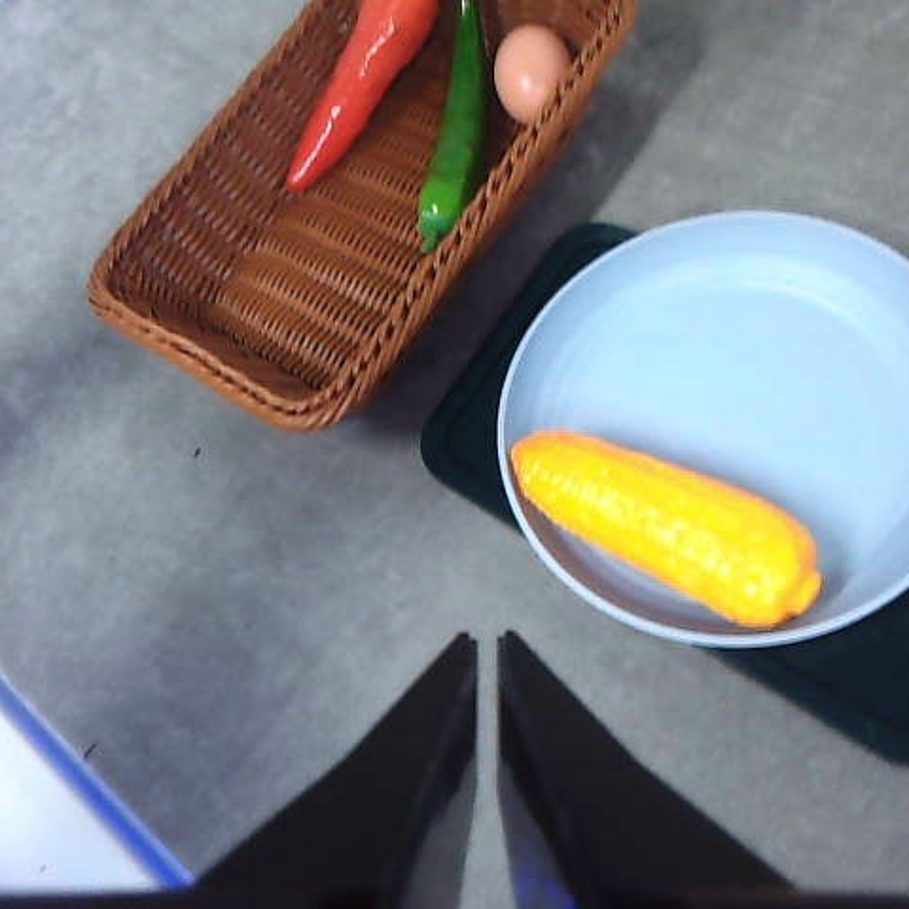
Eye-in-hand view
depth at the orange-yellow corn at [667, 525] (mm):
332
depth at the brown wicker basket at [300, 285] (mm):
485
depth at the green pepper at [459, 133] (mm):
461
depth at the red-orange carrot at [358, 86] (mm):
489
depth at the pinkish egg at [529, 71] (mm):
454
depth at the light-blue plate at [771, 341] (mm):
395
